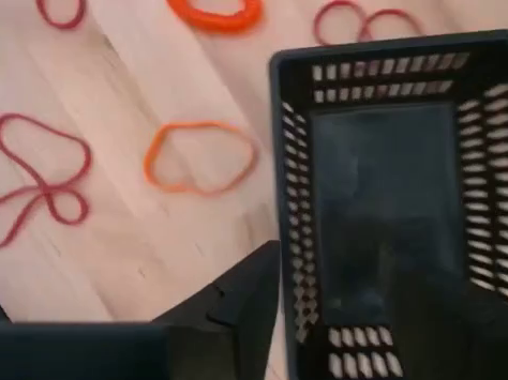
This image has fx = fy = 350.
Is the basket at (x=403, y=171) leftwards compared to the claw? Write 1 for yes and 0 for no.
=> 0
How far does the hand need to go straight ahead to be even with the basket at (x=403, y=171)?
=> around 102 millimetres
